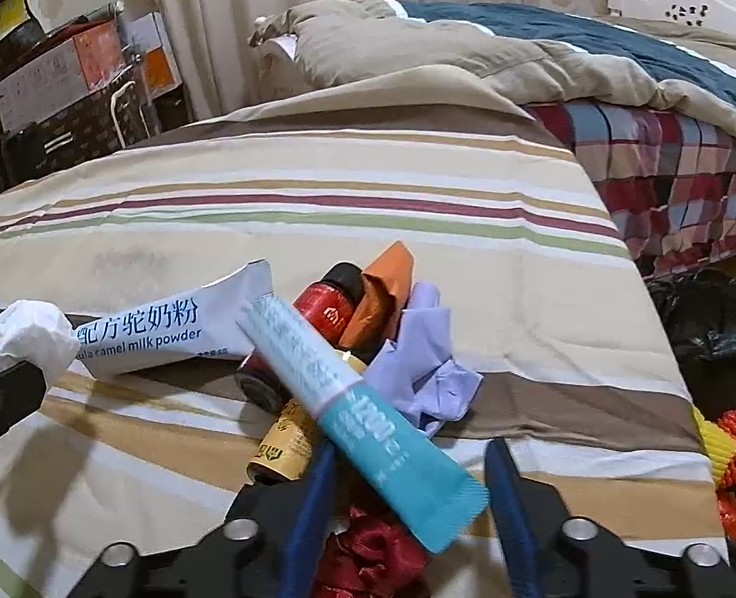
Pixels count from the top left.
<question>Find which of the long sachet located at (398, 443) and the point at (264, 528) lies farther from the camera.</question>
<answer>The long sachet located at (398, 443), it's more distant.</answer>
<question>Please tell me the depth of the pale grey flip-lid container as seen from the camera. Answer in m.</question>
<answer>The camera can't see the pale grey flip-lid container from here.</answer>
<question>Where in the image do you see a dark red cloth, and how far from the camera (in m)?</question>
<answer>(362, 575), 0.093 m</answer>
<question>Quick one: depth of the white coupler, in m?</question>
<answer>I can't spot any white coupler.</answer>
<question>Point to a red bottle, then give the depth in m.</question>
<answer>(333, 306), 0.166 m</answer>
